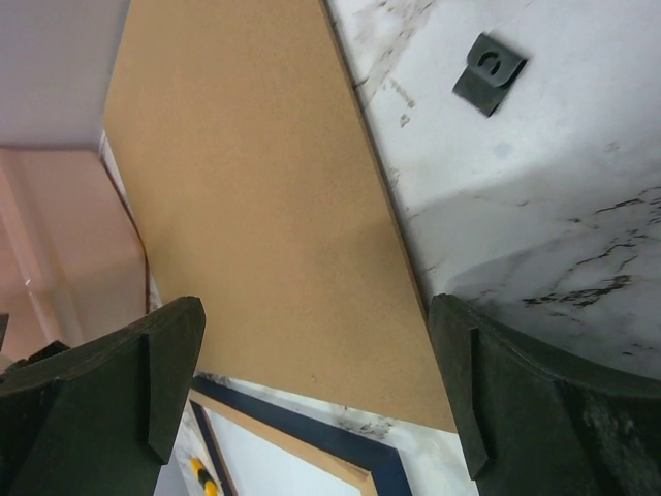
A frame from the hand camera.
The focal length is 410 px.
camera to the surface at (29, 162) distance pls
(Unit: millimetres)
468 mm.
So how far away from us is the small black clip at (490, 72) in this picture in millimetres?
111 mm.
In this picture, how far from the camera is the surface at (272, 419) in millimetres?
287 mm.
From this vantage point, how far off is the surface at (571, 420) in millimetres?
63 mm.
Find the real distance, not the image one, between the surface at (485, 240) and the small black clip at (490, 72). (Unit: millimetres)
50 mm.
